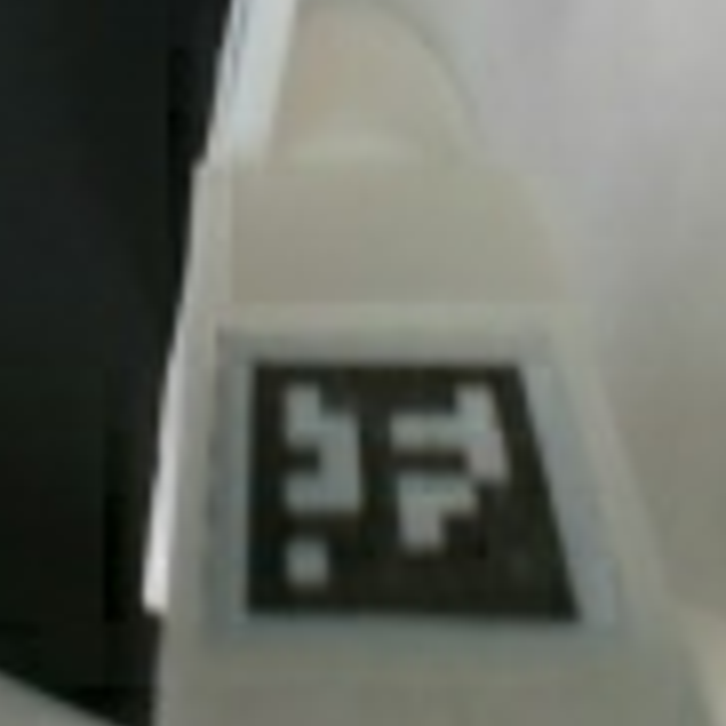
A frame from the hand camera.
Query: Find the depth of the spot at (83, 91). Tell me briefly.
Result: About 137 mm from the camera.
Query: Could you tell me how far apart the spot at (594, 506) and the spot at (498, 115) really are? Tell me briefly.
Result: Approximately 59 mm.
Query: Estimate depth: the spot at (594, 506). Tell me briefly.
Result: Its depth is about 84 mm.
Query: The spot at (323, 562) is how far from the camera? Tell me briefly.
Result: 79 mm from the camera.
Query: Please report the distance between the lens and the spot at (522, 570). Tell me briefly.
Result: 80 mm from the camera.
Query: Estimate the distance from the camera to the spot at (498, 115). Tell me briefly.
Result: Roughly 139 mm.
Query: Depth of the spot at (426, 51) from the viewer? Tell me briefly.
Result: 136 mm from the camera.
